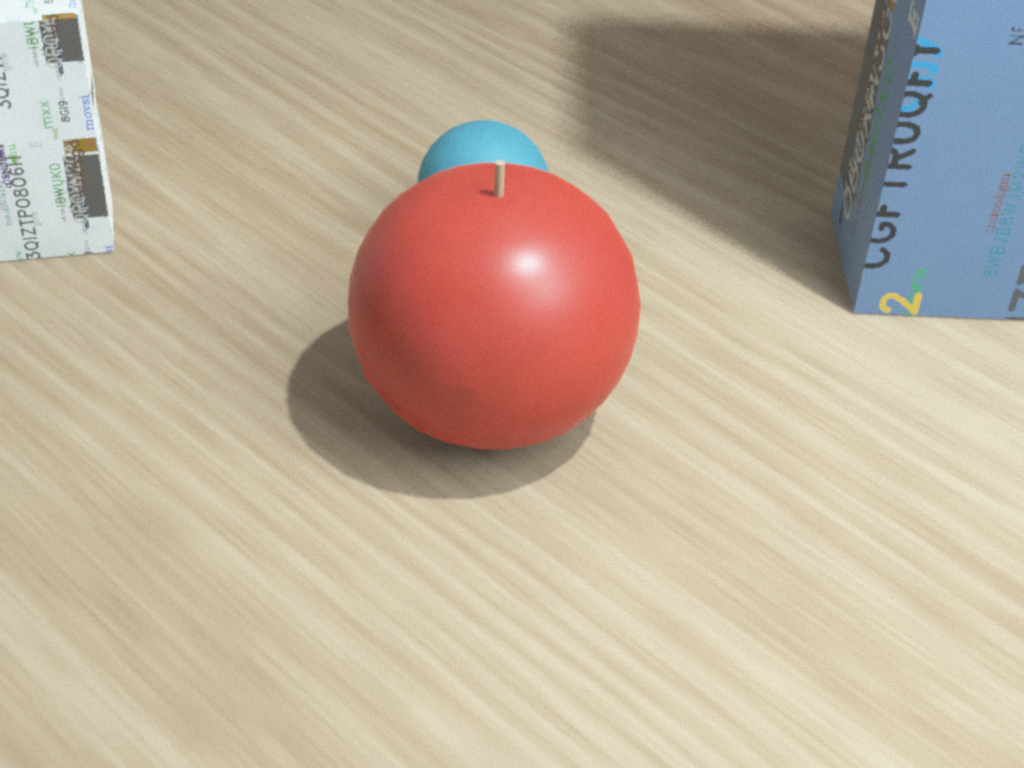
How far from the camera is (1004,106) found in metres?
0.456

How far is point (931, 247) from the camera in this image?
19.25 inches

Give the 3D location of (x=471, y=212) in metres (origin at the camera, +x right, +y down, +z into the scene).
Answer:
(-0.010, -0.044, 0.414)

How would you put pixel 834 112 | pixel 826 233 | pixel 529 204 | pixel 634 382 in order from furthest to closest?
1. pixel 834 112
2. pixel 826 233
3. pixel 634 382
4. pixel 529 204

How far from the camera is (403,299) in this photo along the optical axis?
0.411 metres

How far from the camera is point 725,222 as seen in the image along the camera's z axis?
54.2cm

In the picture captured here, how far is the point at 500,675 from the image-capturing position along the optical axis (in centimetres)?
39.5

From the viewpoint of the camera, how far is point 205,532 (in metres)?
0.426

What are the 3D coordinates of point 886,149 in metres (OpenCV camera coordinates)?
(0.110, -0.069, 0.472)

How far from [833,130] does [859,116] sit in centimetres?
7.9

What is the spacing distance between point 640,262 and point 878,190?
8.2 cm

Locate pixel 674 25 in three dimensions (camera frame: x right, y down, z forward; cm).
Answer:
(6.5, -14.3, 64.1)

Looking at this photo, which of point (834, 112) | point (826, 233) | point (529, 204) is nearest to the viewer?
point (529, 204)

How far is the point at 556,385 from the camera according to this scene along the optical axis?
41.4 centimetres

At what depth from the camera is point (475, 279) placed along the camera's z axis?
1.327ft

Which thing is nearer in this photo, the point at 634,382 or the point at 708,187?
the point at 634,382

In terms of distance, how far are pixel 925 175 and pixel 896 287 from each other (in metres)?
0.042

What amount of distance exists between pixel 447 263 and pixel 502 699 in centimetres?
10.9

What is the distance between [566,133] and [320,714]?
266 mm

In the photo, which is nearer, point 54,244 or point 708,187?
point 54,244

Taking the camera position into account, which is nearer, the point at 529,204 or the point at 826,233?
the point at 529,204

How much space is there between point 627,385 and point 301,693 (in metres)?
0.144

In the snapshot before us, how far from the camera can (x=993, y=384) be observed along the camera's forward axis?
484mm
